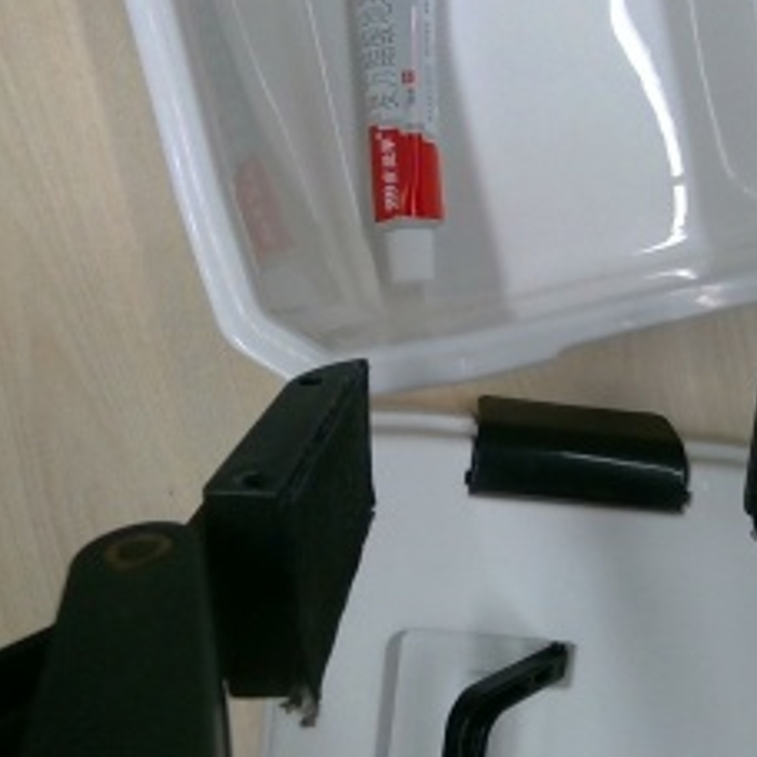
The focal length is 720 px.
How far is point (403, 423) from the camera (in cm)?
22.8
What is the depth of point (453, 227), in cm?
24.2
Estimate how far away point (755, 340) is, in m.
0.254
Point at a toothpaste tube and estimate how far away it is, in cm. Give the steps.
Position in the image: (396, 117)
Endpoints: (366, 123), (436, 120)
Apparent size = sqrt((436 - 366)^2 + (123 - 120)^2) = 70 px
Actual size ≈ 2.1 cm
Depth = focal length * actual size / apparent size = 720 * 2.1 / 70 = 21.6 cm
